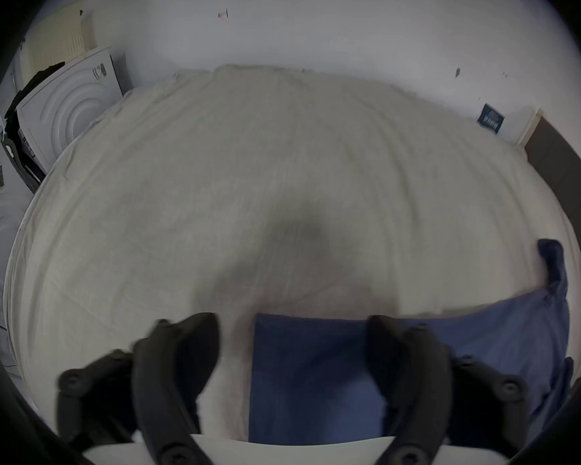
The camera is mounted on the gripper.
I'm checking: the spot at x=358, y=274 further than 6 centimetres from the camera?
yes
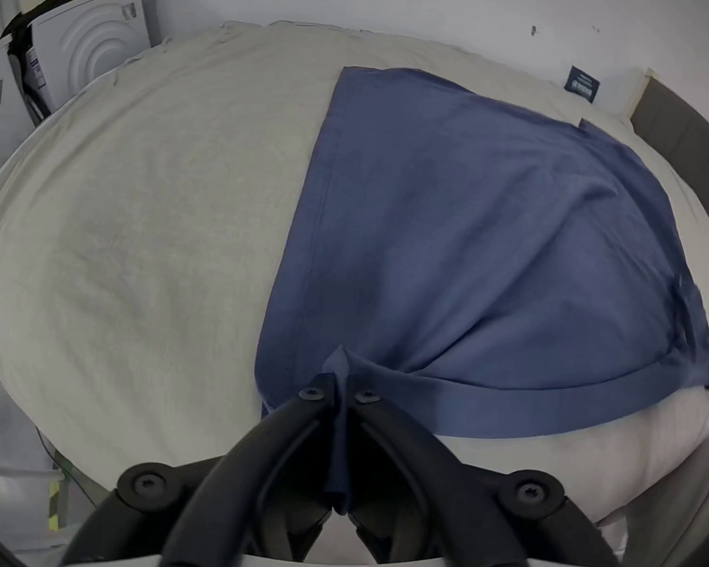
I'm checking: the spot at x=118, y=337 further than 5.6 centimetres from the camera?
yes
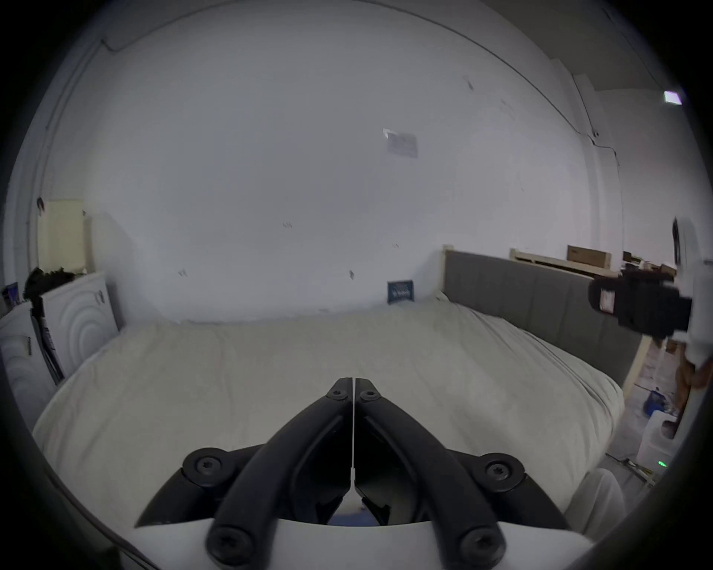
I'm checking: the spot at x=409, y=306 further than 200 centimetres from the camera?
no
